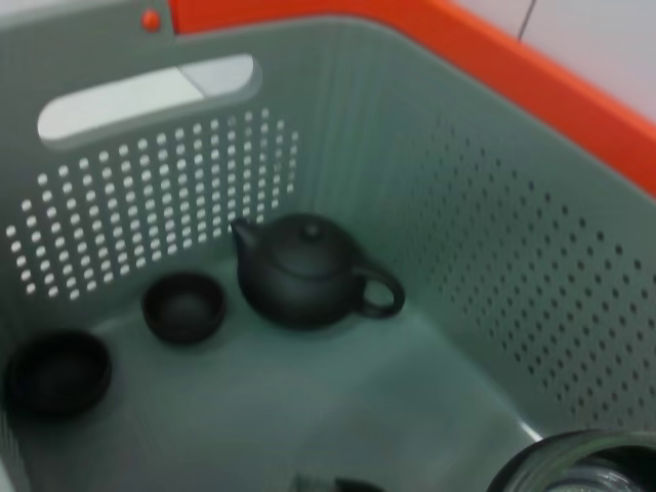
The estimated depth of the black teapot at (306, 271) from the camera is 0.371 m.
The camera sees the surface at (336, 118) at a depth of 0.365 m.
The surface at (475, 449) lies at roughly 0.348 m from the camera.
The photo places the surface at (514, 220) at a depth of 0.317 m.
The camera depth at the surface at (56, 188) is 0.298 m.
